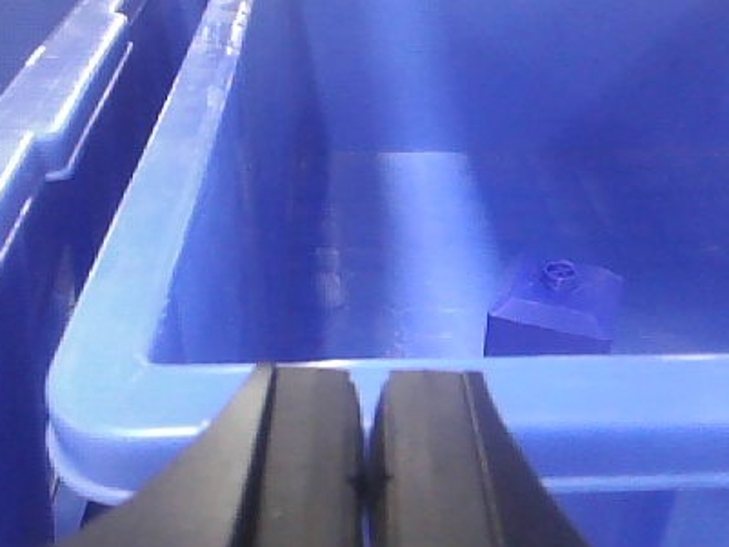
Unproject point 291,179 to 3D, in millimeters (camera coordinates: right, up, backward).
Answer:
(-42, 54, -512)

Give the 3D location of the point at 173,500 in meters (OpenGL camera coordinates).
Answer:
(-0.018, -0.021, -0.085)

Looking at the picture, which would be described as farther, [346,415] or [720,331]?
[720,331]

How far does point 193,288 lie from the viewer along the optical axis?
0.20m

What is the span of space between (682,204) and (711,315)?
0.12 m

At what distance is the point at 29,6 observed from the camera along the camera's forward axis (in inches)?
17.30

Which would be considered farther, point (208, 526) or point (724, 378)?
point (724, 378)

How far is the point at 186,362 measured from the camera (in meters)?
0.20

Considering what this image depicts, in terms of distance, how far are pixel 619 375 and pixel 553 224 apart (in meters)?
0.38

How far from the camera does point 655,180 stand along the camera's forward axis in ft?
1.90

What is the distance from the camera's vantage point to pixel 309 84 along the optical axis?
22.54 inches

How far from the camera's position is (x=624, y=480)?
0.15 m

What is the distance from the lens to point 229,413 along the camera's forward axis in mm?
106

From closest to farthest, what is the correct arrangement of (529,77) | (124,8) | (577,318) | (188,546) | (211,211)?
(188,546), (211,211), (577,318), (124,8), (529,77)

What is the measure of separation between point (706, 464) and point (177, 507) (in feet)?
0.34

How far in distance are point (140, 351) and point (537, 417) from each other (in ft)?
0.23

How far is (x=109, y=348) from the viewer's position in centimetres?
16.2

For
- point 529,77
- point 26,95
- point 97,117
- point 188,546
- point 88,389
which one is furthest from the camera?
point 529,77

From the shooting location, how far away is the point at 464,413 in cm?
11.0

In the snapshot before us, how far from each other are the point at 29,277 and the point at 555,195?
388 millimetres

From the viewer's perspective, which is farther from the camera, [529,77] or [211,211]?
[529,77]

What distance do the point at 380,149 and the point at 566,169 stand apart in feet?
0.41

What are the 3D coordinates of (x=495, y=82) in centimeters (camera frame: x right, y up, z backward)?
(8.7, 12.7, -58.9)
